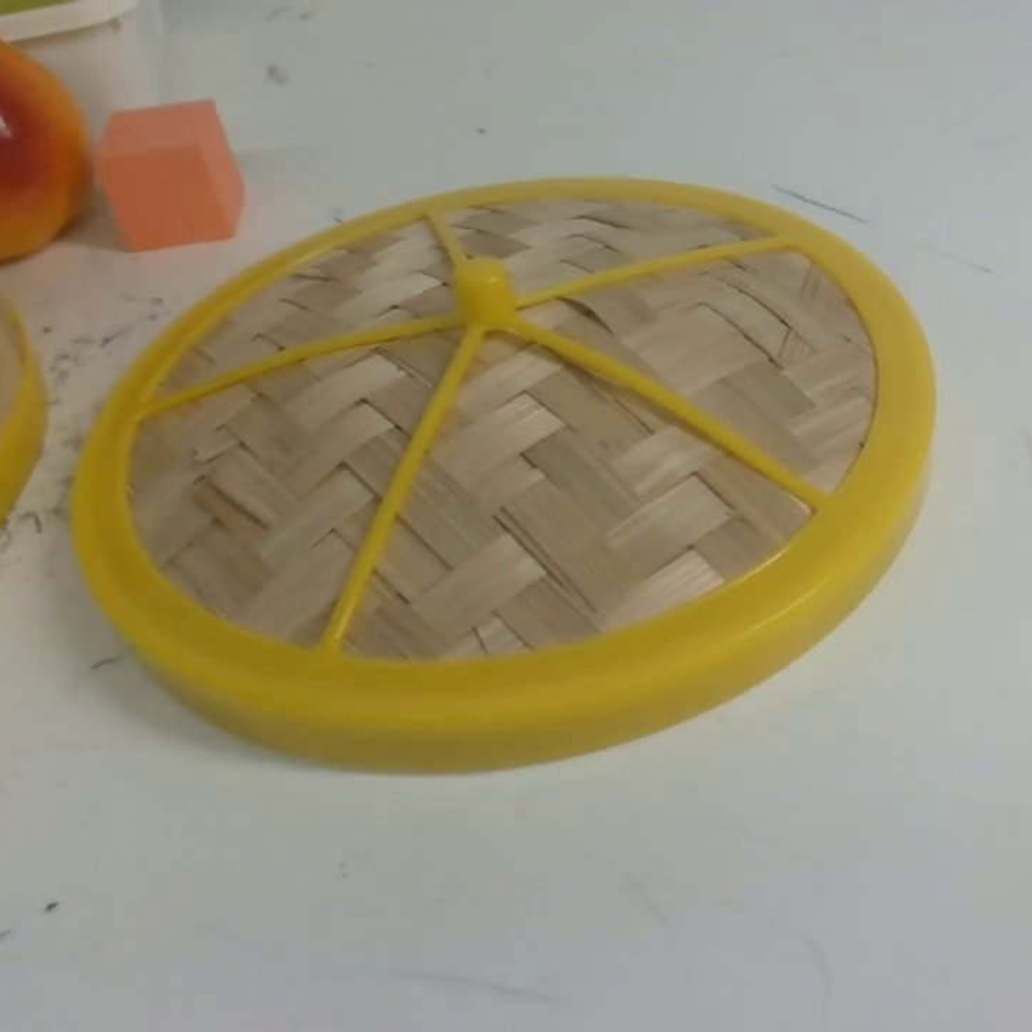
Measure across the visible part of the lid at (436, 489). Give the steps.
True span ≈ 20.8 cm
Opposite edges: (83, 560), (932, 390)
Apparent span = √((932 − 83)² + (560 − 390)²) = 866 px
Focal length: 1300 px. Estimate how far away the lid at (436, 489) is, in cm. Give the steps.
Distance from the camera = focal length × true span / apparent span = 1300 × 20.8 / 866 = 31.2 cm
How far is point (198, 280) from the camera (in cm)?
42.9
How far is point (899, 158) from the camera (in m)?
0.423
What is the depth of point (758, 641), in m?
0.271
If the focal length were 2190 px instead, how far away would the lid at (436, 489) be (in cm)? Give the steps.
Distance from the camera = focal length × true span / apparent span = 2190 × 20.8 / 866 = 52.6 cm
